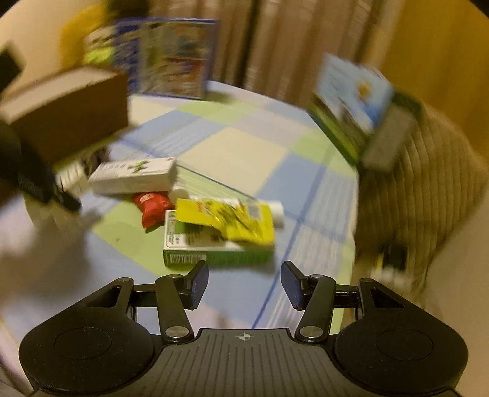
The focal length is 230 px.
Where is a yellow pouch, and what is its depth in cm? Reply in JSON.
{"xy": [250, 222], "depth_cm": 23.2}
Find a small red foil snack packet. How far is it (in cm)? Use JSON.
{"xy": [153, 204], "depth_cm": 25.0}
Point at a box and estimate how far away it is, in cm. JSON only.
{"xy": [148, 174], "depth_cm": 24.6}
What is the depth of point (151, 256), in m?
0.226
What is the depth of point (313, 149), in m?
0.461
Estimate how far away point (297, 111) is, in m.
0.613
